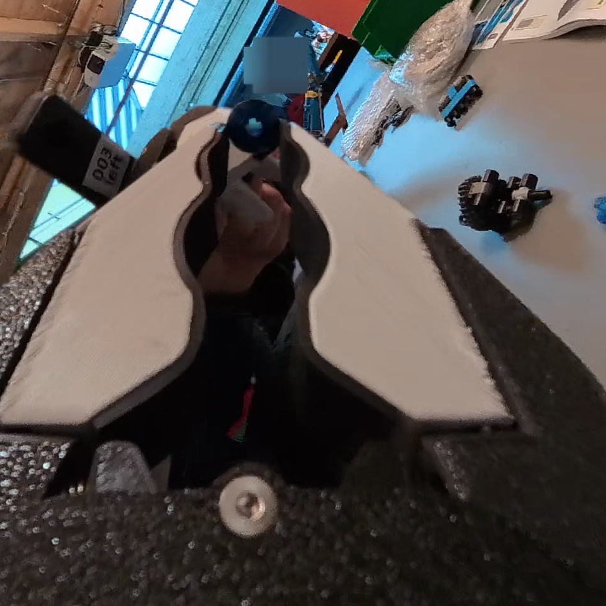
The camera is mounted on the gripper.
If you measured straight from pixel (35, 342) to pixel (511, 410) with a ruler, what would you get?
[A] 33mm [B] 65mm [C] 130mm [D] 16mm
B
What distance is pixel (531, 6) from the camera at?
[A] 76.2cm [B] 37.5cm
B
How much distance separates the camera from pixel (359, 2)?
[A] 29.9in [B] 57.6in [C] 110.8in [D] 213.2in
A
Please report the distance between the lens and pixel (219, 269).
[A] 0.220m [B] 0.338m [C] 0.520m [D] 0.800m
B
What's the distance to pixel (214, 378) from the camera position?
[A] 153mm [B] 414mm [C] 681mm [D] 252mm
B
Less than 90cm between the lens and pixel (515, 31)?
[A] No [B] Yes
B
